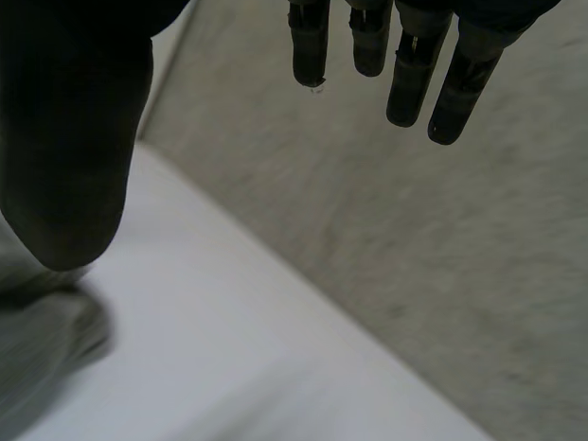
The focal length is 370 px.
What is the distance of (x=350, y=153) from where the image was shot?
28.21 inches

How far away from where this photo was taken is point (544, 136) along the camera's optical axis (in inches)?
22.25

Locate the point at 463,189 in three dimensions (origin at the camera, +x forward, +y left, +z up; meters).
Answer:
(0.623, -0.284, 0.052)

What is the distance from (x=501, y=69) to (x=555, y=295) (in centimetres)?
36.3

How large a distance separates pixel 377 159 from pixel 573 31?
0.340 metres

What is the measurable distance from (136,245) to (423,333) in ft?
1.664

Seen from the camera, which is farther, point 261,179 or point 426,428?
point 261,179

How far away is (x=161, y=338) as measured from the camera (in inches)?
17.16

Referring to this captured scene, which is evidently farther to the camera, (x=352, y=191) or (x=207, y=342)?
(x=352, y=191)

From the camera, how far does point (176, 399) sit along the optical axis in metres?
0.374

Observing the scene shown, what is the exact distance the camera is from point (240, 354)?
18.85 inches

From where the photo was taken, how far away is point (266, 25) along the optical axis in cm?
80.2

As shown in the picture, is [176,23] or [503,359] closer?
[503,359]

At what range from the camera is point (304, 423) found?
0.427 m

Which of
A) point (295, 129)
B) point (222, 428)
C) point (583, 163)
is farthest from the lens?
point (295, 129)

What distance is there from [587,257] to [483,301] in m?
0.158

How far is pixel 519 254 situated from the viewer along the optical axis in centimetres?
58.5

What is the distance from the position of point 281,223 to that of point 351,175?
0.183 metres

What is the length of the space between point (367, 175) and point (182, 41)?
59.5 centimetres

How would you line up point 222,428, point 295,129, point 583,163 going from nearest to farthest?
point 222,428 < point 583,163 < point 295,129

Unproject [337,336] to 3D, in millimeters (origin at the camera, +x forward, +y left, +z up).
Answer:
(643, -75, -199)

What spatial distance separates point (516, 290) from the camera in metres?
0.588

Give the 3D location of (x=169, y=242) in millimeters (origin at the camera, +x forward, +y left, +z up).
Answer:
(634, 213, -38)
